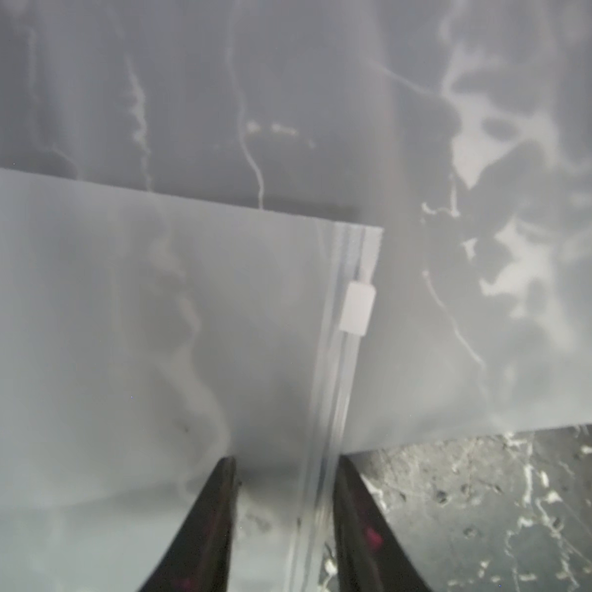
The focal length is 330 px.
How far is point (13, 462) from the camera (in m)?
0.094
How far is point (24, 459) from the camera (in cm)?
9.4
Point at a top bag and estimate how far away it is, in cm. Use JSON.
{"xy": [79, 332], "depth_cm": 9.0}
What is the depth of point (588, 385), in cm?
9.2
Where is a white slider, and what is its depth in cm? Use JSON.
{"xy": [357, 308], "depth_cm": 8.9}
